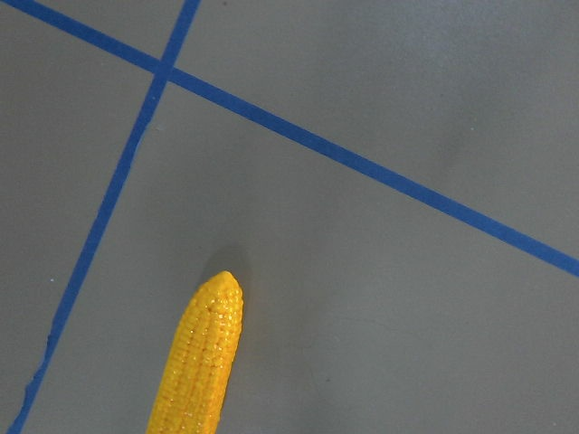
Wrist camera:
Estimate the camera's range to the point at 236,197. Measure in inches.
11.5

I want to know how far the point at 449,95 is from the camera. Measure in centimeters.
27.4

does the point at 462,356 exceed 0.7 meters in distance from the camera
no

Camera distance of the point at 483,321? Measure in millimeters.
288

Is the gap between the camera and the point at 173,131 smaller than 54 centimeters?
yes

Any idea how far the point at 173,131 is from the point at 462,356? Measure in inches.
10.1

